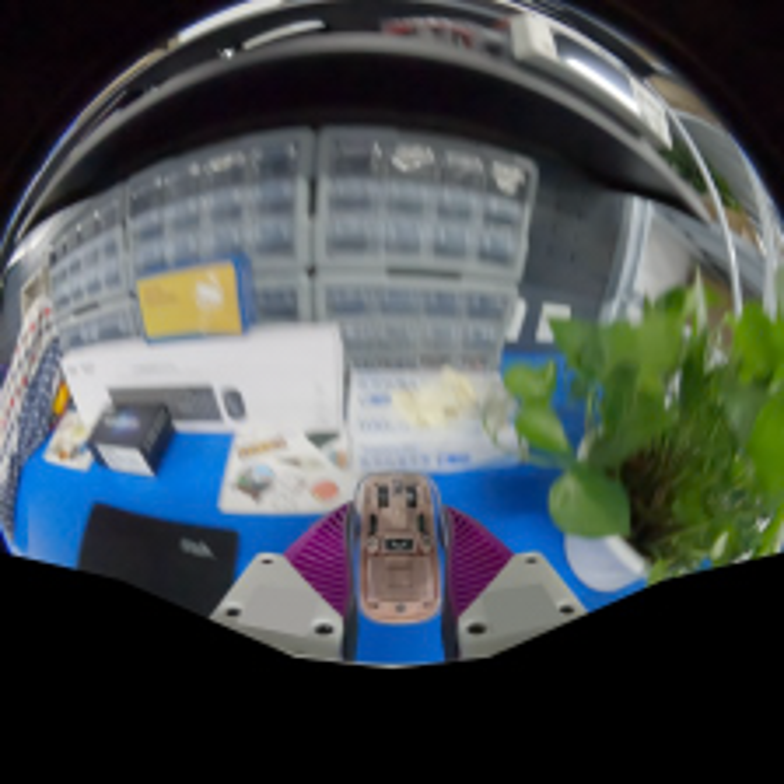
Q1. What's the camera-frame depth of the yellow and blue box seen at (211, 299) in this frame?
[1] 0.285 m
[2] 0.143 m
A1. 1

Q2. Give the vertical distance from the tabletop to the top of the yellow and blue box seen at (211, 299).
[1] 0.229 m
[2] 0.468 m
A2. 1

